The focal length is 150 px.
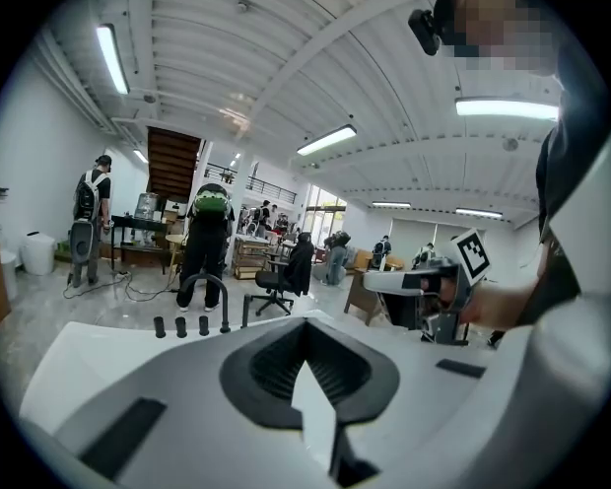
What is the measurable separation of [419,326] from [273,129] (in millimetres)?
3062

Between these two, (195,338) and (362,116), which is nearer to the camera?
(195,338)

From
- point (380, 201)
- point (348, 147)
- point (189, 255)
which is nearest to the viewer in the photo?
point (189, 255)

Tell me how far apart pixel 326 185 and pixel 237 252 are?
3.044 meters

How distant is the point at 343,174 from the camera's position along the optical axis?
355.7 cm

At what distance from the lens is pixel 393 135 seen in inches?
68.29

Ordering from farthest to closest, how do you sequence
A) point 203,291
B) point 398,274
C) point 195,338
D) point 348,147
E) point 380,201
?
point 380,201 → point 348,147 → point 203,291 → point 195,338 → point 398,274

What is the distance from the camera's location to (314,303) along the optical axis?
2.354m

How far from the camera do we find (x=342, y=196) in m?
4.522

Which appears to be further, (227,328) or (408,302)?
(227,328)

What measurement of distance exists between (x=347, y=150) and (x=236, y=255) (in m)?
2.918

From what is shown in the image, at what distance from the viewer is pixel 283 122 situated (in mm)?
2016

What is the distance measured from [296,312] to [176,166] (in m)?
4.160

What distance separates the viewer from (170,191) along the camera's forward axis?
3.033 metres

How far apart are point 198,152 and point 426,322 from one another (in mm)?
4237

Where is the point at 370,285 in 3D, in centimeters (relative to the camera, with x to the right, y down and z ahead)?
(8.7, 5.5, 18.9)

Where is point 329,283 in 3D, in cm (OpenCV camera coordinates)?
(57.1, 92.0, 342.9)

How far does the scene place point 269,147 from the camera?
287.2 centimetres

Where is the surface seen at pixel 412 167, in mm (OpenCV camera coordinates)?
(2066, -1497, 2345)

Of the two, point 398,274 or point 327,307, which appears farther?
point 327,307

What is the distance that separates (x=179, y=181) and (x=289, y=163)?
2898mm

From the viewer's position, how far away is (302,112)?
1754 mm

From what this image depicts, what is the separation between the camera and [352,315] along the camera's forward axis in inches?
83.06
